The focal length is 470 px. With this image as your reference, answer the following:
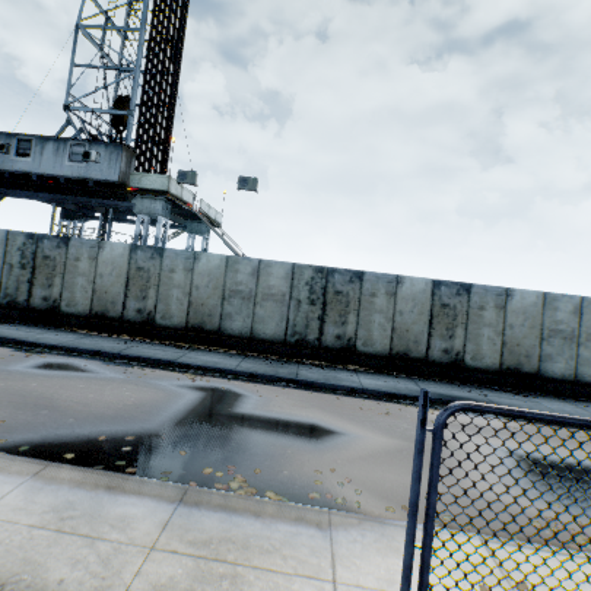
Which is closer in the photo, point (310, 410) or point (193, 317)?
point (310, 410)

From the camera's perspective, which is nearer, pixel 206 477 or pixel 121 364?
pixel 206 477

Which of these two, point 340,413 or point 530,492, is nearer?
point 530,492

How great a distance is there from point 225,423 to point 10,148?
738 inches

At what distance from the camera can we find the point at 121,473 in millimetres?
6858

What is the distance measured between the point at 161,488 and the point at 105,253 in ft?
41.8

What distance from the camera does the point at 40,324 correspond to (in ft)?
55.8

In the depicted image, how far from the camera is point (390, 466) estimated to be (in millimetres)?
8672

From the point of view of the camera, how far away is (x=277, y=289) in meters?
16.8

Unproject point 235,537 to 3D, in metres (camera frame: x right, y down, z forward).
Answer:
(-0.67, 2.61, 5.34)

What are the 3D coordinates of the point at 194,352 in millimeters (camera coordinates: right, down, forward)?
(-3451, 1871, 15862)

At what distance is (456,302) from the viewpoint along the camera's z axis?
1664 centimetres

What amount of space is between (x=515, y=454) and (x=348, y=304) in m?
7.58

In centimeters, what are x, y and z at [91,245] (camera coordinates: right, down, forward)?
(-771, -189, 1699)

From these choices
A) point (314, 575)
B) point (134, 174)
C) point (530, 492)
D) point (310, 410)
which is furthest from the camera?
point (134, 174)

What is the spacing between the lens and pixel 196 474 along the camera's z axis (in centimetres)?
717

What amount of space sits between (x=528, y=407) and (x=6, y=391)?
13.5 metres

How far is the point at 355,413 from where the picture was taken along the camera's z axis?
38.6 feet

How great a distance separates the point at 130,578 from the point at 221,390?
7802 mm

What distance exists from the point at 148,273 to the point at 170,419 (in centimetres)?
873

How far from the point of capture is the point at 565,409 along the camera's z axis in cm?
1467

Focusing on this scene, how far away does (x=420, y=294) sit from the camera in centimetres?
1667

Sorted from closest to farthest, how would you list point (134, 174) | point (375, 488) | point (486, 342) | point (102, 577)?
point (102, 577) < point (375, 488) < point (486, 342) < point (134, 174)
